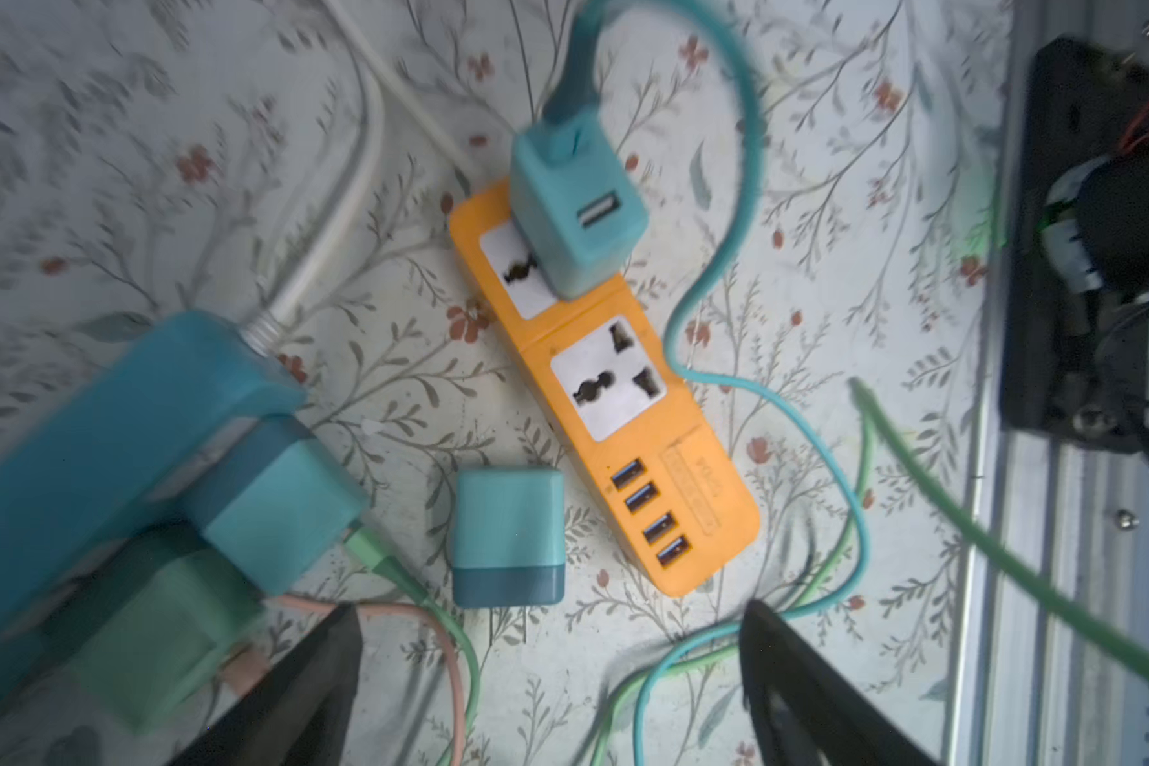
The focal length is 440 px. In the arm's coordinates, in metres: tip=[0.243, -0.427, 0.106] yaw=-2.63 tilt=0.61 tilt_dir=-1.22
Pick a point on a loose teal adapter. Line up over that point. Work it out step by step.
Loose teal adapter: at (506, 534)
Where the gripper would land: (528, 551)
Error right in the picture ≈ -0.008 m
Error up in the picture ≈ 0.007 m
Picture right, in the arm's axes = (cos(yaw), sin(yaw)) = (cos(-2.63), sin(-2.63)) = (-0.872, -0.490)
Picture up, in the arm's axes = (-sin(yaw), cos(yaw)) = (0.490, -0.872)
Move = error right * picture right + error up * picture up = -0.008 * (-0.872, -0.490) + 0.007 * (0.490, -0.872) = (0.010, -0.002) m
Target = tip + move = (0.243, -0.427) + (0.010, -0.002) = (0.253, -0.429) m
Length of the move = sqrt(0.010^2 + (-0.002)^2) = 0.010 m
Already lined up (within 0.02 m)? 0.010 < 0.02, so yes
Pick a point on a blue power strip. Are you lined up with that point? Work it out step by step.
Blue power strip: at (93, 427)
Where the gripper would land: (528, 551)
Error right in the picture ≈ -0.123 m
Error up in the picture ≈ 0.040 m
Picture right, in the arm's axes = (cos(yaw), sin(yaw)) = (cos(-2.63), sin(-2.63)) = (-0.872, -0.490)
Picture up, in the arm's axes = (-sin(yaw), cos(yaw)) = (0.490, -0.872)
Move = error right * picture right + error up * picture up = -0.123 * (-0.872, -0.490) + 0.040 * (0.490, -0.872) = (0.127, 0.025) m
Target = tip + move = (0.243, -0.427) + (0.127, 0.025) = (0.370, -0.402) m
Length of the move = sqrt(0.127^2 + 0.025^2) = 0.129 m
Lined up (within 0.02 m)? 0.129 >= 0.02, so no
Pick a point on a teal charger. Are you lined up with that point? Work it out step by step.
Teal charger: at (575, 219)
Where the gripper would land: (528, 551)
Error right in the picture ≈ 0.008 m
Error up in the picture ≈ 0.093 m
Picture right, in the arm's axes = (cos(yaw), sin(yaw)) = (cos(-2.63), sin(-2.63)) = (-0.872, -0.490)
Picture up, in the arm's axes = (-sin(yaw), cos(yaw)) = (0.490, -0.872)
Move = error right * picture right + error up * picture up = 0.008 * (-0.872, -0.490) + 0.093 * (0.490, -0.872) = (0.039, -0.085) m
Target = tip + move = (0.243, -0.427) + (0.039, -0.085) = (0.282, -0.512) m
Length of the move = sqrt(0.039^2 + (-0.085)^2) = 0.094 m
Lined up (within 0.02 m)? 0.094 >= 0.02, so no
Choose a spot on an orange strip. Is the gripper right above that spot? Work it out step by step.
Orange strip: at (606, 393)
Where the gripper would land: (528, 551)
Error right in the picture ≈ 0.029 m
Error up in the picture ≈ 0.053 m
Picture right, in the arm's axes = (cos(yaw), sin(yaw)) = (cos(-2.63), sin(-2.63)) = (-0.872, -0.490)
Picture up, in the arm's axes = (-sin(yaw), cos(yaw)) = (0.490, -0.872)
Move = error right * picture right + error up * picture up = 0.029 * (-0.872, -0.490) + 0.053 * (0.490, -0.872) = (0.001, -0.060) m
Target = tip + move = (0.243, -0.427) + (0.001, -0.060) = (0.244, -0.487) m
Length of the move = sqrt(0.001^2 + (-0.060)^2) = 0.060 m
Lined up (within 0.02 m)? 0.060 >= 0.02, so no
